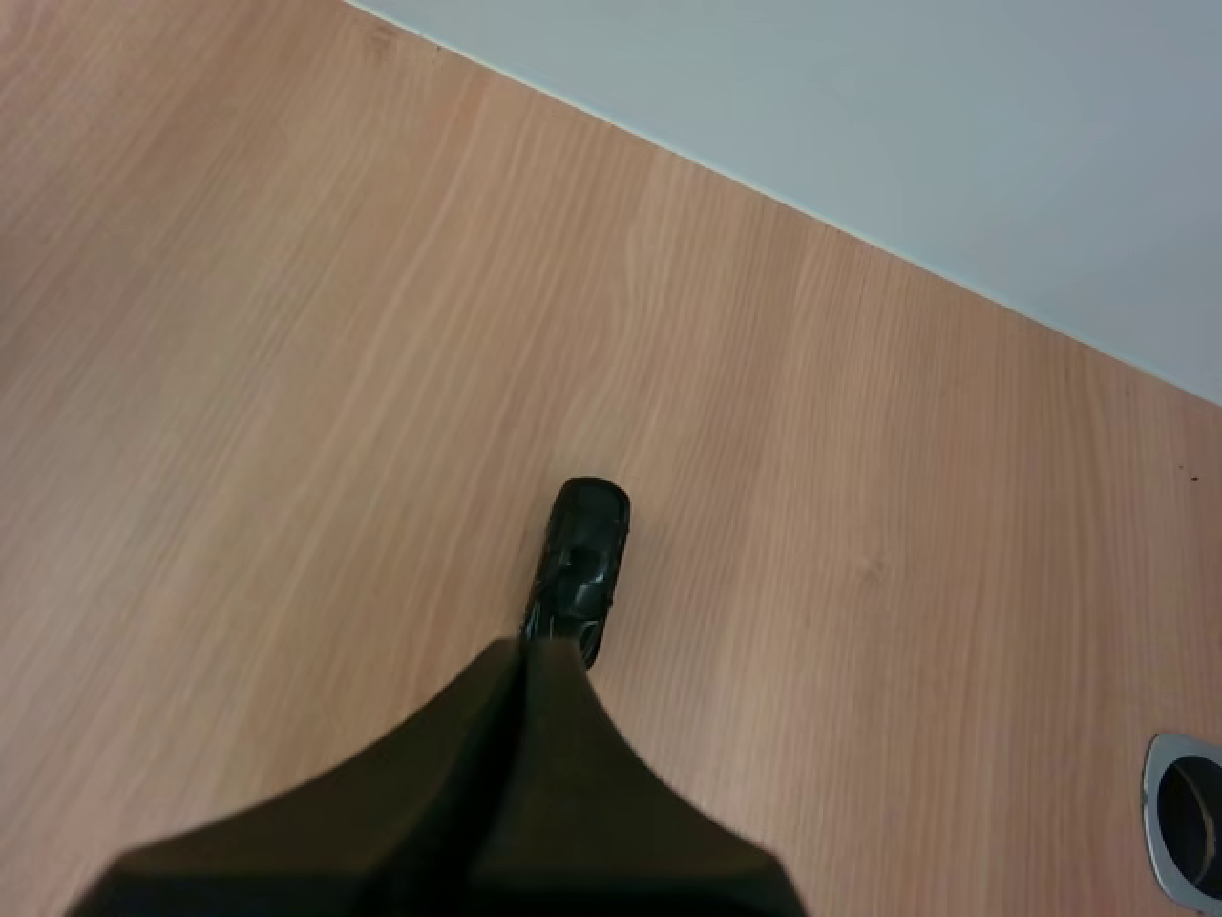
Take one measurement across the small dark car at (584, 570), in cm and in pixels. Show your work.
Physical span ~ 2.8 cm
Edges: (540, 559), (618, 579)
Span in pixels = sqrt((618 - 540)**2 + (579 - 559)**2) = 81 px
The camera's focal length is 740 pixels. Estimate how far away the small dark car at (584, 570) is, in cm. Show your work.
Distance from the camera = focal length * physical span / span in pixels = 740 * 2.8 / 81 = 25.6 cm
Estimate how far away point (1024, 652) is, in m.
0.319
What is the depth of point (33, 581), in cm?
22.1
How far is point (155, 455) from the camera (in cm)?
24.3
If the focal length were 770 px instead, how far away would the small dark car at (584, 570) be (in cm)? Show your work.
Distance from the camera = focal length * physical span / span in pixels = 770 * 2.8 / 81 = 26.6 cm
